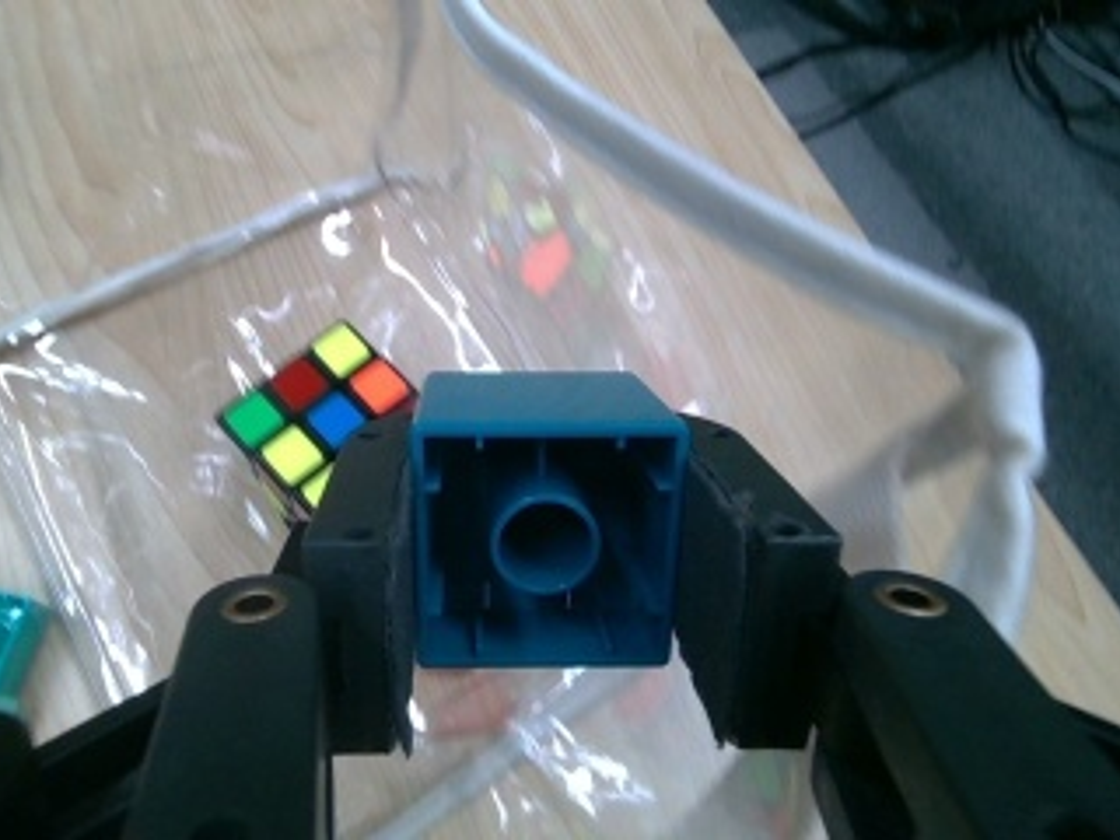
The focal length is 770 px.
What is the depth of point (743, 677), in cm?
7.1
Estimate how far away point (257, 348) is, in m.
0.317
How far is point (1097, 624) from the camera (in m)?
0.318
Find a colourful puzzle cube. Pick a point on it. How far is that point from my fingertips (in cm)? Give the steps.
Where the fingertips would meet: pixel (535, 464), depth ~ 11.2 cm
Colourful puzzle cube: pixel (337, 386), depth ~ 25.3 cm
Forward = object depth - fingertip depth = 25.3 - 11.2 = 14.1 cm
Right of the fingertips ~ -5.4 cm
Down from the fingertips ~ -1.8 cm
Straight-line distance = sqrt(forward**2 + right**2 + down**2) = sqrt(14.1**2 + (-5.4)**2 + (-1.8)**2) = 15.2 cm
